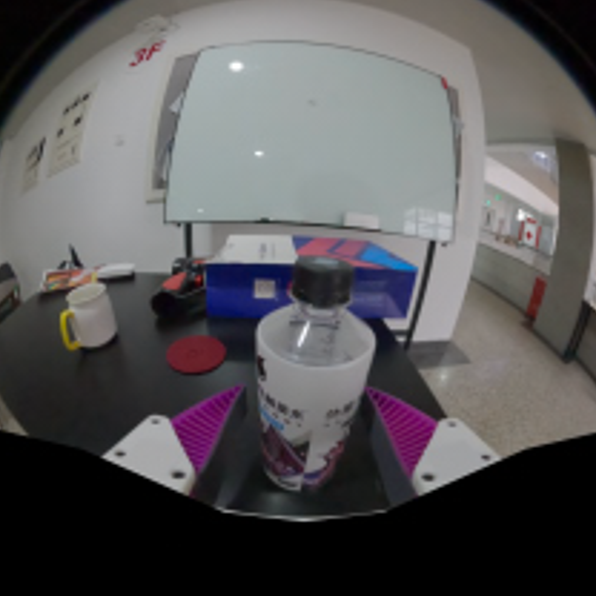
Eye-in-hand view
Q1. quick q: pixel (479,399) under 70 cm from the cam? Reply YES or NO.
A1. NO.

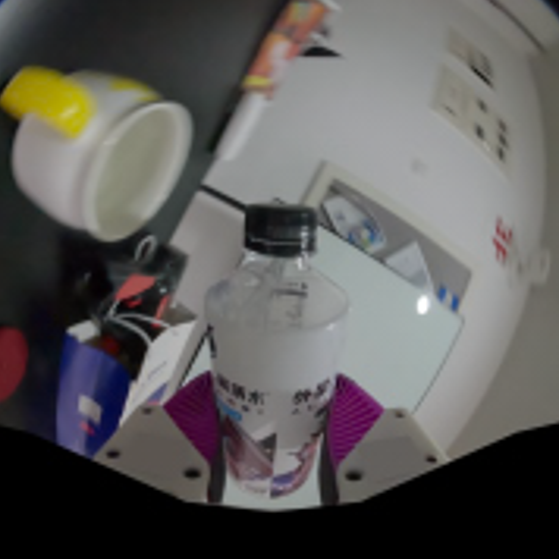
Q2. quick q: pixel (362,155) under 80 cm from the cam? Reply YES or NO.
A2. NO.

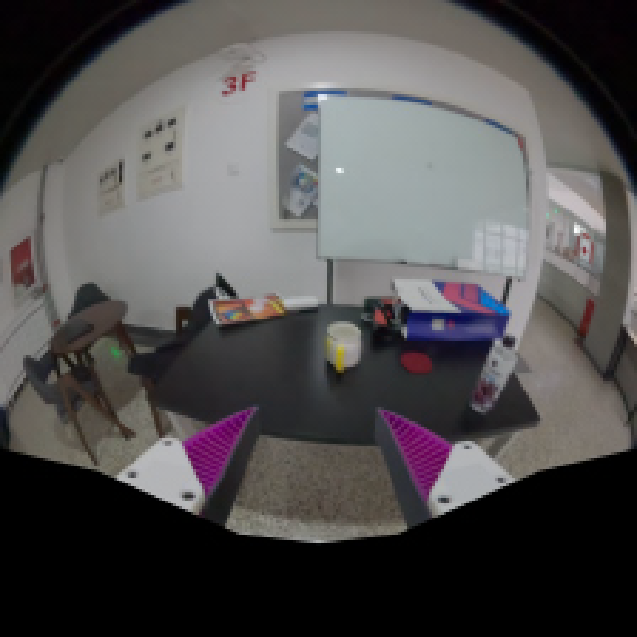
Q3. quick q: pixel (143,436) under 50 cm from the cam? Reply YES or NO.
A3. NO.

